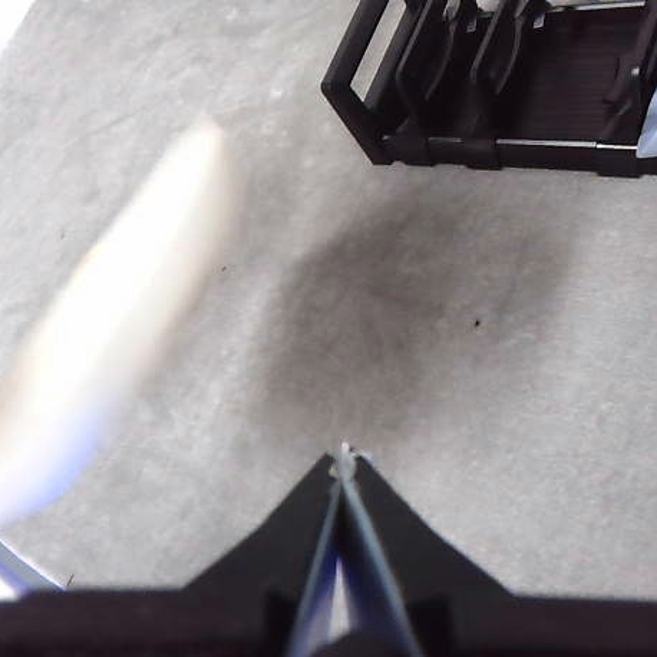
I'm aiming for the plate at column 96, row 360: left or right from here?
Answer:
Left
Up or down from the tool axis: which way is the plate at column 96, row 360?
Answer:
Down
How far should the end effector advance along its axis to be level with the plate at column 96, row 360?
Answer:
15.2 cm
